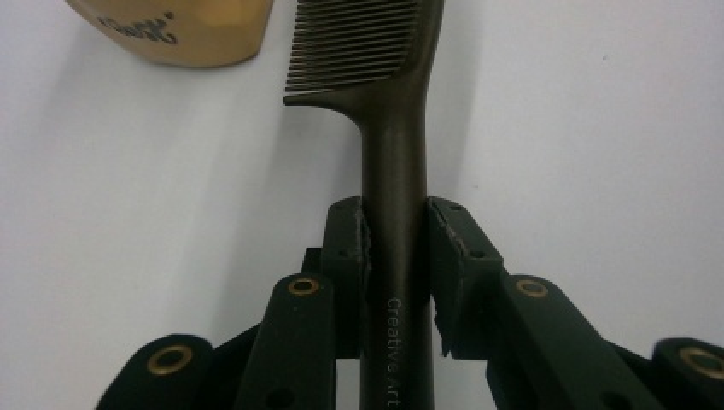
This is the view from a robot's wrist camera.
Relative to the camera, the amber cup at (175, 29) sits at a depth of 142 mm.
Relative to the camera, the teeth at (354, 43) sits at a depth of 102 mm.
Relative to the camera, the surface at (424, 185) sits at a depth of 91 mm.
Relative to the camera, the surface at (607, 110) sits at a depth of 142 mm.
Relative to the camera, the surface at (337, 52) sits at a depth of 102 mm.
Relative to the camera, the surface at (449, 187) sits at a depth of 146 mm.
